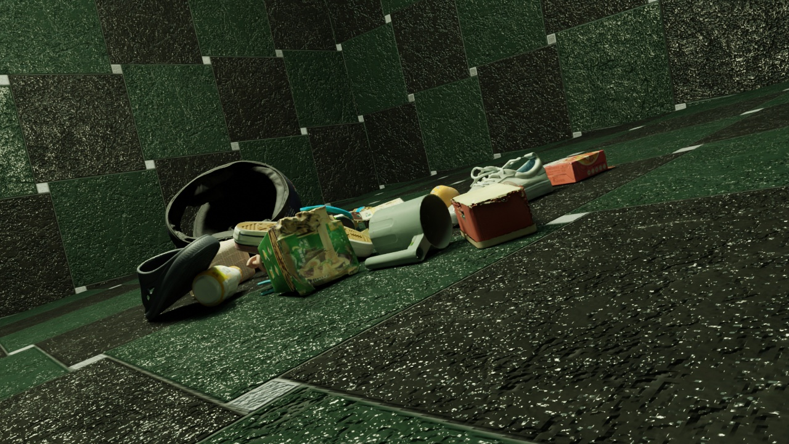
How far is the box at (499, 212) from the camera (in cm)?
82.0
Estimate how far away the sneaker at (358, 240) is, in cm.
98.3
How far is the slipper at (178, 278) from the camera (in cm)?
97.7
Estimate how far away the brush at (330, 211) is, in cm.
138.1
